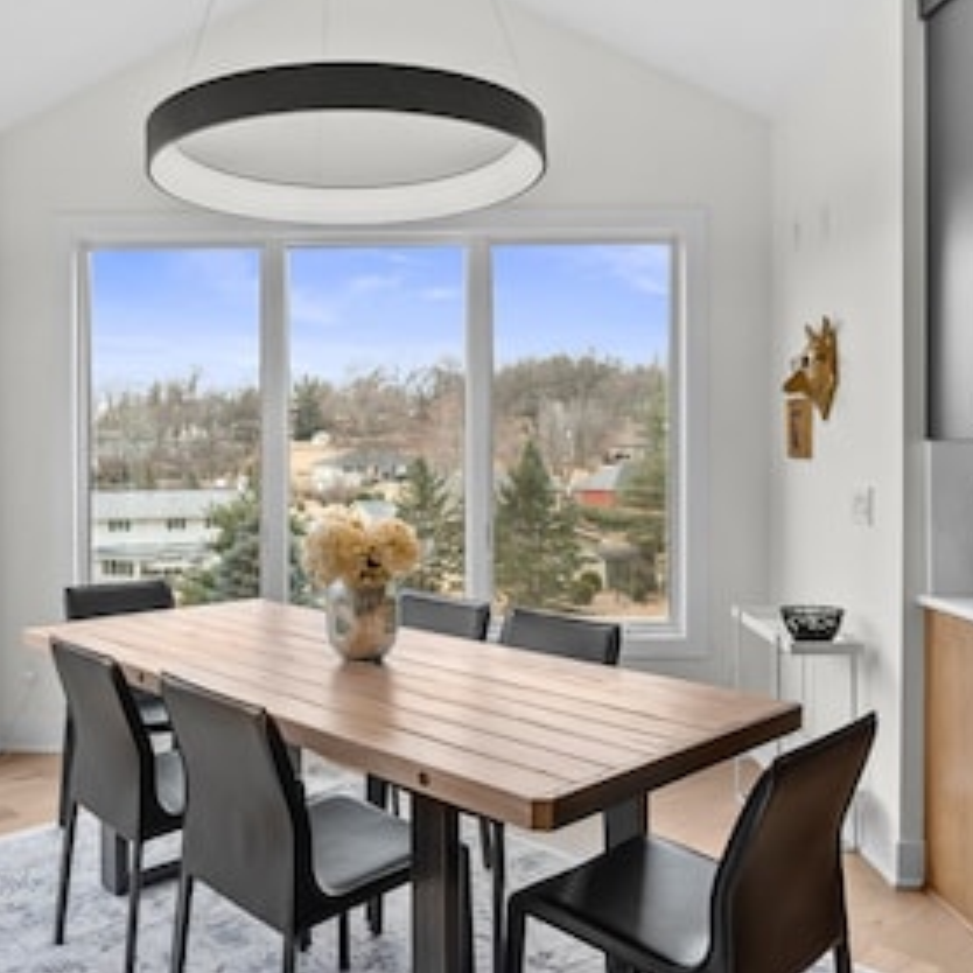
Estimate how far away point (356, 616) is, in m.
2.594
